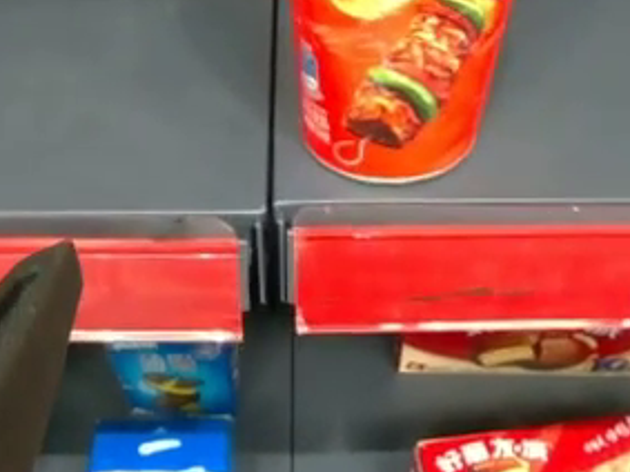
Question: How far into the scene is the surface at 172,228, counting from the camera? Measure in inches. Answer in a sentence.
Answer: In camera coordinates, the surface at 172,228 has a depth of 10.0 in.

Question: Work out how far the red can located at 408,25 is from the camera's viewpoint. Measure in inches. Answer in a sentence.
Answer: The camera depth at the red can located at 408,25 is 8.7 in.

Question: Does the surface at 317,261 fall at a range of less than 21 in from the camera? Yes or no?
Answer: Yes

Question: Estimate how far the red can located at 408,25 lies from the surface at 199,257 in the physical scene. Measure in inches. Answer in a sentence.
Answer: The Euclidean distance from the surface at 199,257 to the red can located at 408,25 measures 4.0 in.

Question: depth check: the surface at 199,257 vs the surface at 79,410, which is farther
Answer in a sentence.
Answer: Between the surface at 199,257 and the surface at 79,410, the more distant from the lens is the surface at 79,410.

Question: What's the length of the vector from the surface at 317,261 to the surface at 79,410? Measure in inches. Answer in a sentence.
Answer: The direct distance between the surface at 317,261 and the surface at 79,410 works out to 17.1 in.

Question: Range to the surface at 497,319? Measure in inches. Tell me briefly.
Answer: The surface at 497,319 is at a depth of 10.1 in.

